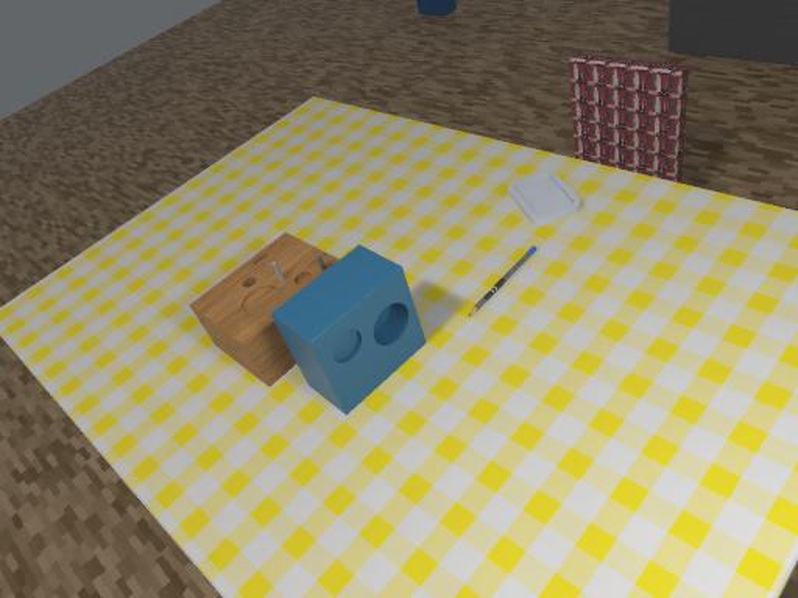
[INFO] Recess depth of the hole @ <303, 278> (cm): 0.6 cm
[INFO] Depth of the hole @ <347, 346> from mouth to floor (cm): 0.7 cm
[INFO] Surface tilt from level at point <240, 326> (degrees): 0°
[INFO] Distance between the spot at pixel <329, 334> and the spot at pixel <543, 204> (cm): 37.9 cm
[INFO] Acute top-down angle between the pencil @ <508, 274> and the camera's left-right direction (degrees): 47°
